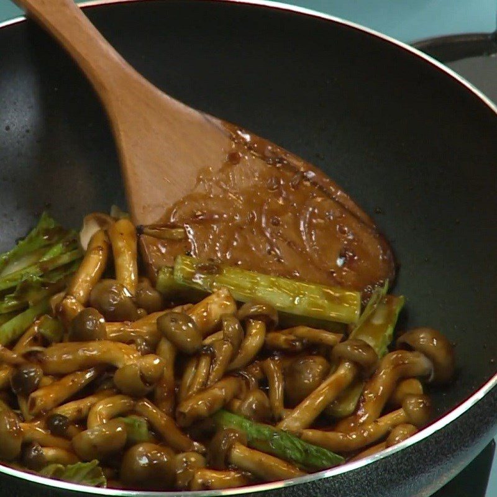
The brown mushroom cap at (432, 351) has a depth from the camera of 0.33 metres.
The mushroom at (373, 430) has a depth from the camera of 0.31 metres.
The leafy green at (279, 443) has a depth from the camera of 0.30 metres.
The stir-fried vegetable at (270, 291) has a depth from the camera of 0.34 metres.
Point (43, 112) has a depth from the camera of 0.39 metres.
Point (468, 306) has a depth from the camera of 0.35 metres.
